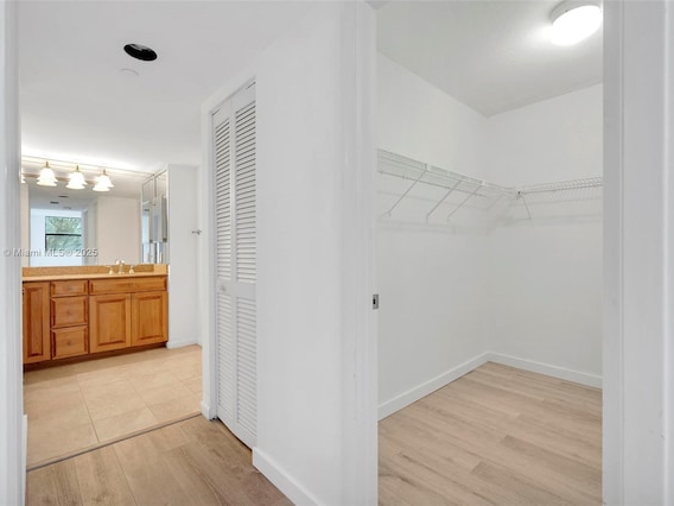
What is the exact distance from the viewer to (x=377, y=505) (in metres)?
1.48

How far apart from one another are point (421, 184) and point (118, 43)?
80.3 inches

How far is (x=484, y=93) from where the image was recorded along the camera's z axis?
2.76m

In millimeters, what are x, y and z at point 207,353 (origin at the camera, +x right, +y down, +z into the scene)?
(-913, 701, 2268)

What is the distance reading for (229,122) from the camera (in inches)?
80.1

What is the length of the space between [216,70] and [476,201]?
7.88 feet

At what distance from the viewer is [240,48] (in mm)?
1666

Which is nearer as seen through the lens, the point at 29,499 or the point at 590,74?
the point at 29,499

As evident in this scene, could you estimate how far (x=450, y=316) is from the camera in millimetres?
2806

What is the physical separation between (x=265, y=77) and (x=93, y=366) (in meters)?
3.36

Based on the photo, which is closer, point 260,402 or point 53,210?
point 260,402

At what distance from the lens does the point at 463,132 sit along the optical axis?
9.72ft

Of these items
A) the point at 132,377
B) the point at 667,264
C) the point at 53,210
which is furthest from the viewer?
the point at 53,210

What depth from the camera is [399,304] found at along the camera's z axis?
2341 mm

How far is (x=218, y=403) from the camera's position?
2.21 m

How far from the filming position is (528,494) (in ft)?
5.14

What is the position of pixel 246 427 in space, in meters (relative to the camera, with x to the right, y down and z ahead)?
(-0.54, 1.02, 1.92)

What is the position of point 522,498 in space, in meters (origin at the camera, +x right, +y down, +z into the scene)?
(0.85, 1.12, 1.54)

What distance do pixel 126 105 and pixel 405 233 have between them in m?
2.17

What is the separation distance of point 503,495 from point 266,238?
165 centimetres

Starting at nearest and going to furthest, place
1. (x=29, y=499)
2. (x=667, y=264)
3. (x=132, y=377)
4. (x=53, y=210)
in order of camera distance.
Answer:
(x=667, y=264), (x=29, y=499), (x=132, y=377), (x=53, y=210)

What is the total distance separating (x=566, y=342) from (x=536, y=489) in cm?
165

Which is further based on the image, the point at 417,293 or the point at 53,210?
the point at 53,210
